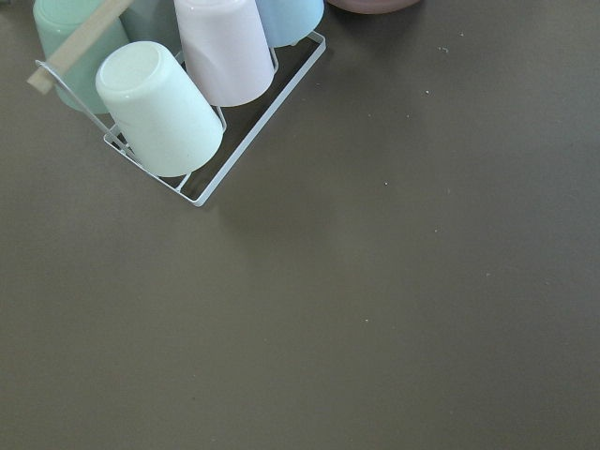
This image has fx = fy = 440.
Find the depth of the cup rack at pixel [261, 123]. Use a full sentence.
The distance from the camera to the cup rack at pixel [261, 123] comes out to 45.3 cm.
